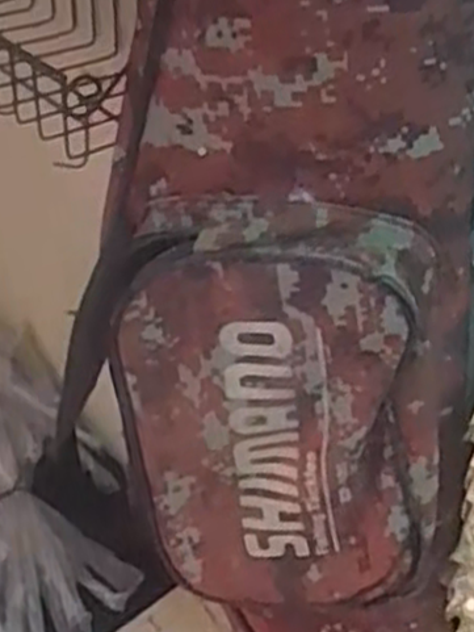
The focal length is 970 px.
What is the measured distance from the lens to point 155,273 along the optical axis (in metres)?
0.439

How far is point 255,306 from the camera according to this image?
42.9 cm

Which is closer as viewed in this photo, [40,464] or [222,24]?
[222,24]

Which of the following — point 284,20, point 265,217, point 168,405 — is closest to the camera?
point 284,20

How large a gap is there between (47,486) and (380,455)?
50.0 centimetres

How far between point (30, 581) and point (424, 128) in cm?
58.4

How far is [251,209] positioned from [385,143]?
0.222 feet

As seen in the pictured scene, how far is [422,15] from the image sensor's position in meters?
0.365

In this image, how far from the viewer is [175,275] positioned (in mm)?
438

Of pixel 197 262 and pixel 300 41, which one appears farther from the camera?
pixel 197 262

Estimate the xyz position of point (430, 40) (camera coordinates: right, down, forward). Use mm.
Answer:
(76, -108, 370)

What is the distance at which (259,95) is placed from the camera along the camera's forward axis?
0.398 metres

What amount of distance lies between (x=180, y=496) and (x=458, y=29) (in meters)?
0.266

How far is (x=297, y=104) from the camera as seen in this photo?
394 millimetres

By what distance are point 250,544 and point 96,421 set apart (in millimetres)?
444

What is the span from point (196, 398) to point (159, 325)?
41mm

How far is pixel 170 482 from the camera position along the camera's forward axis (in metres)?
0.494

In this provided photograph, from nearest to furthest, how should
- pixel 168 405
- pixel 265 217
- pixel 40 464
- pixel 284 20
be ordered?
1. pixel 284 20
2. pixel 265 217
3. pixel 168 405
4. pixel 40 464

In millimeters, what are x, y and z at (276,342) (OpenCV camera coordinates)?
(18, 12, 437)

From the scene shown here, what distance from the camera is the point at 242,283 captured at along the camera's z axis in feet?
1.393

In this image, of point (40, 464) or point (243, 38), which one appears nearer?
point (243, 38)

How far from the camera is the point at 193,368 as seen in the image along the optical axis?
0.456 metres

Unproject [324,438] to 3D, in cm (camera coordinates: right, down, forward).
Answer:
(4.2, 5.7, 46.3)
